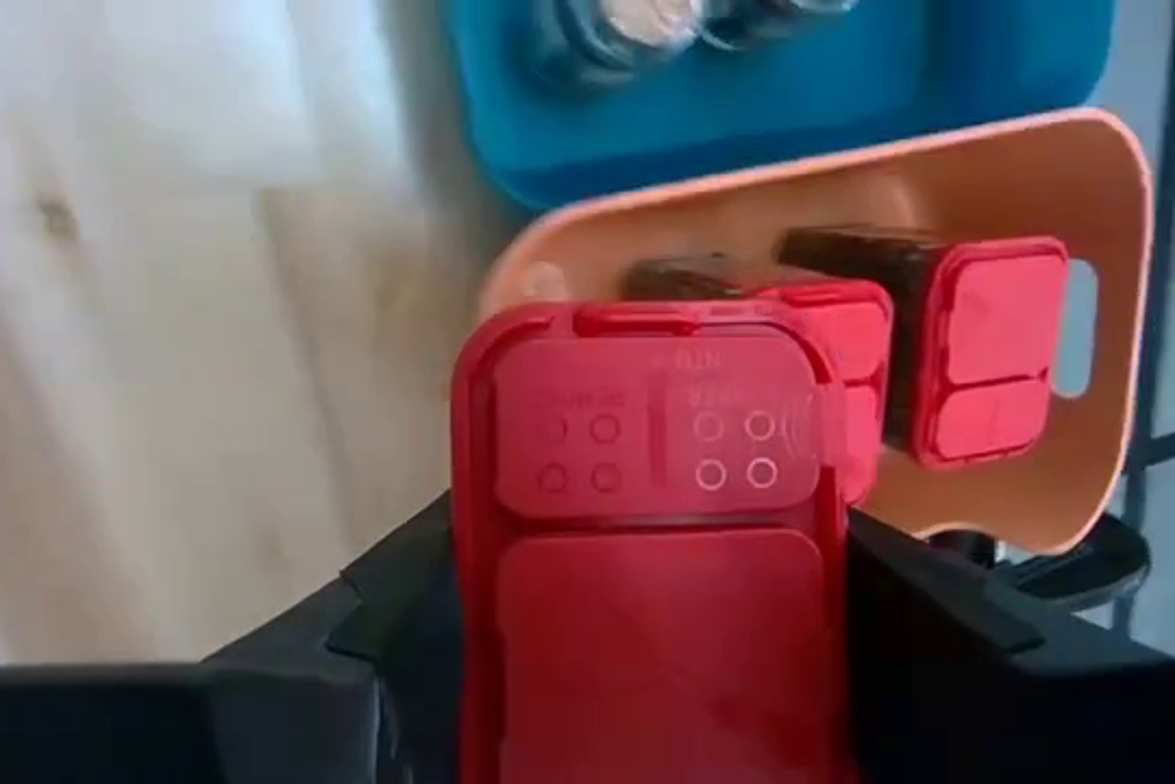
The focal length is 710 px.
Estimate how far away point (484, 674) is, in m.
0.08
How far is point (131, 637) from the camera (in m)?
0.24
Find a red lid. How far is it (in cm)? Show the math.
Position in the image: (647, 510)
Edge pixels: (456, 544), (843, 540)
Size in the image = sqrt((843 - 456)^2 + (544 - 540)^2) = 387 px
Actual size ≈ 4.6 cm
Distance from the camera = focal length * actual size / size in the image = 710 * 4.6 / 387 = 8.4 cm
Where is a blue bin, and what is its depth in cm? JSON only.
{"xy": [919, 66], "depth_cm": 26.4}
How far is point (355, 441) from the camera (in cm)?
24.5
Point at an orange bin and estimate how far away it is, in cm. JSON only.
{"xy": [1039, 175], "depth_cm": 21.7}
